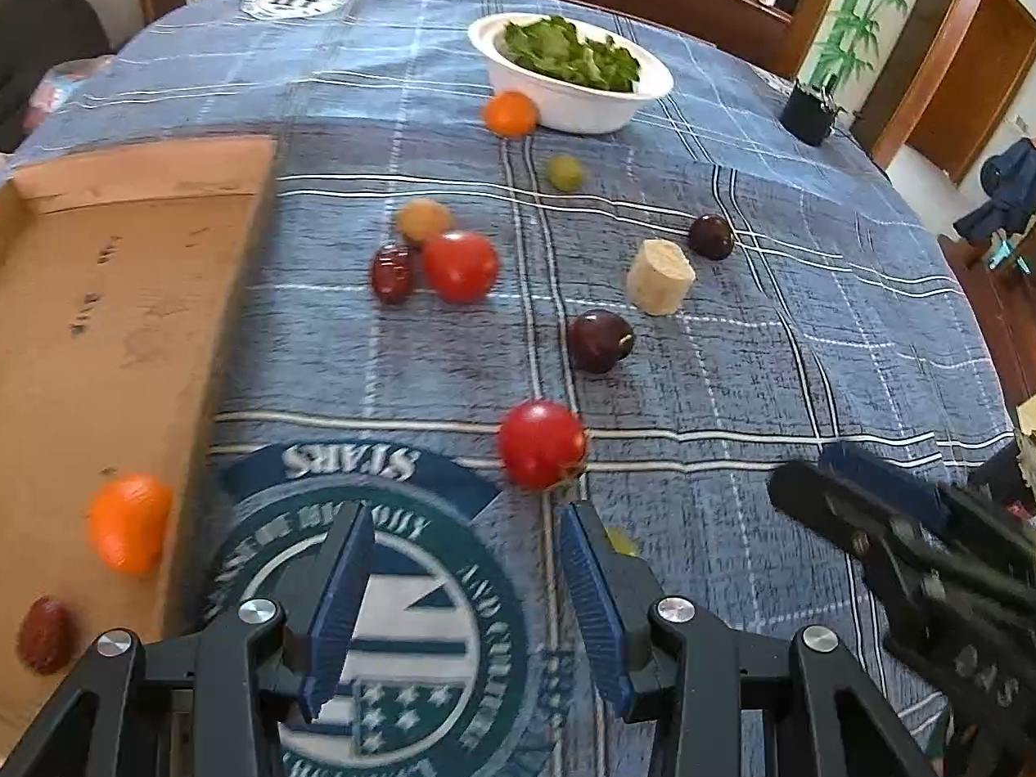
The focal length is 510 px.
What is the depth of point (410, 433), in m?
0.20
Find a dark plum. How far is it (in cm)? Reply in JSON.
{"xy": [599, 339], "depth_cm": 20.8}
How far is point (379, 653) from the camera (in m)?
0.15
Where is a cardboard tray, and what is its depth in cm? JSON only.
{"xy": [229, 306], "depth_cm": 18.3}
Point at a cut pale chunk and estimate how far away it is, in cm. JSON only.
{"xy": [660, 276], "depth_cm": 22.6}
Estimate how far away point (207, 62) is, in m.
0.35
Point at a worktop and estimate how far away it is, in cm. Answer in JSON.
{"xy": [777, 355], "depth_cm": 24.0}
